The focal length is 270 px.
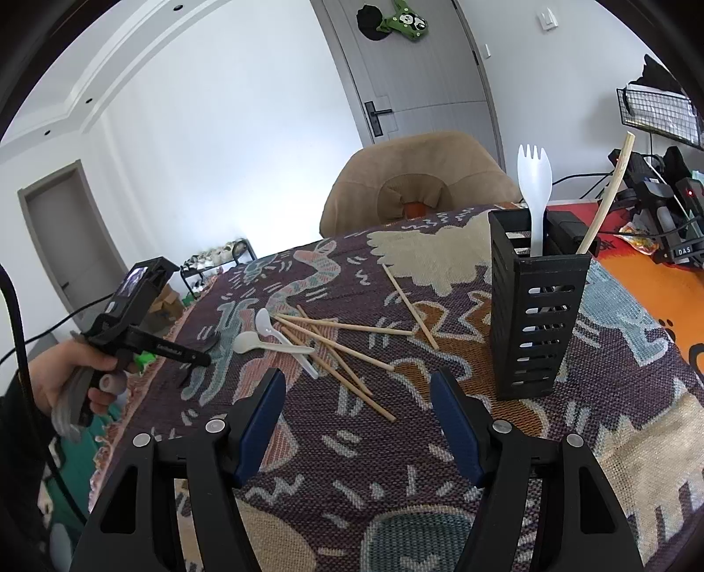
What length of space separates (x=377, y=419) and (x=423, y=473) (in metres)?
0.060

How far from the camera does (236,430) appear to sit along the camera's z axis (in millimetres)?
74

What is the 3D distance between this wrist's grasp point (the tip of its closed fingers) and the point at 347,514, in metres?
0.105

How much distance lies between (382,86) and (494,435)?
1.748 meters

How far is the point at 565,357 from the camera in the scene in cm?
18.0

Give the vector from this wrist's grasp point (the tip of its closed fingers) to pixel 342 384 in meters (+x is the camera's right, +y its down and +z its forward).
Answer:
(-0.013, 0.038, 0.111)

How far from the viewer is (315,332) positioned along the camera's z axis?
31.6 cm

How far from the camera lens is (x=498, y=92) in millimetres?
1039

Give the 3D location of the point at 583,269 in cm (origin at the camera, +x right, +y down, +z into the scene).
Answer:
(11.6, -1.8, 10.2)

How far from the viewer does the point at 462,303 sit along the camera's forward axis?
0.279 m

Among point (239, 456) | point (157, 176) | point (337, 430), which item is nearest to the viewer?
point (239, 456)

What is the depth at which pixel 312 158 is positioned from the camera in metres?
1.524

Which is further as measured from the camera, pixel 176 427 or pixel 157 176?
pixel 157 176

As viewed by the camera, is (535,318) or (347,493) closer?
(535,318)

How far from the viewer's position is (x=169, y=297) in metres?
2.181

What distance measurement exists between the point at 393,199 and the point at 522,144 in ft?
3.416

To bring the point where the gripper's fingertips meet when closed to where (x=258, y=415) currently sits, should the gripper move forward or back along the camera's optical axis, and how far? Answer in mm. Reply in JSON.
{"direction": "back", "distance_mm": 45}

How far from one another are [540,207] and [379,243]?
33.4 centimetres

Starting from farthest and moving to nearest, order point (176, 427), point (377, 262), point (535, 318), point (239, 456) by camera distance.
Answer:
point (377, 262) → point (176, 427) → point (535, 318) → point (239, 456)

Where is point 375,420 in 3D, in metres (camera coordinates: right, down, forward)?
(0.015, 0.093, 0.201)

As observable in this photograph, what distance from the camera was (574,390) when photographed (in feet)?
0.505

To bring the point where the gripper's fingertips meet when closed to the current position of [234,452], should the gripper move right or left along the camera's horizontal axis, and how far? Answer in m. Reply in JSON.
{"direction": "left", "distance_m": 0.038}

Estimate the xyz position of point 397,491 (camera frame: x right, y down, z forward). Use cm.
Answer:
(2.8, 12.5, 14.7)

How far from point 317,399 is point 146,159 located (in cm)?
240.8

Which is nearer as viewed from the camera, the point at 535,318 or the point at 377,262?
the point at 535,318

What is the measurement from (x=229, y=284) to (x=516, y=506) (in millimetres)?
584

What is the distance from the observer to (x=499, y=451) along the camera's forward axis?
6.5 cm
